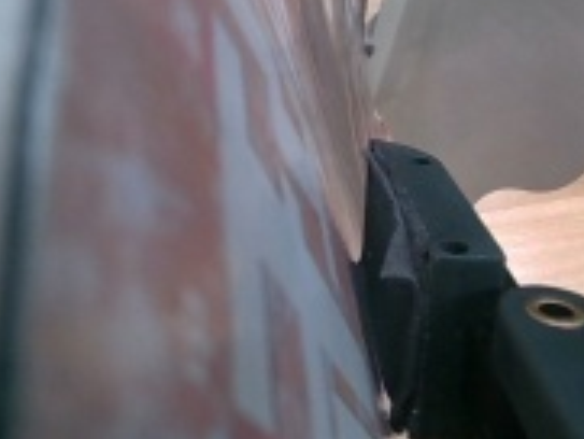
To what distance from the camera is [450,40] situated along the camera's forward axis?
0.238 metres

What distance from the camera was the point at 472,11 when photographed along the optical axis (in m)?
0.220

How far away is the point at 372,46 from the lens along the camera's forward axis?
269 mm

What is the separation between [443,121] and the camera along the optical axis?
0.257 metres

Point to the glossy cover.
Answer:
[214,195]

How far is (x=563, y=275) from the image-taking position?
298mm

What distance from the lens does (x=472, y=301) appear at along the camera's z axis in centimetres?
8.7

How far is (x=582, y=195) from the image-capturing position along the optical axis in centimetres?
32.0

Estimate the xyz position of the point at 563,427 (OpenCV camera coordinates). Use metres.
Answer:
(0.023, 0.017, 0.062)

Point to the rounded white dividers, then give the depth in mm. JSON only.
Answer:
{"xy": [488, 50], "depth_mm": 217}

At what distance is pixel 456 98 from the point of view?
243 mm
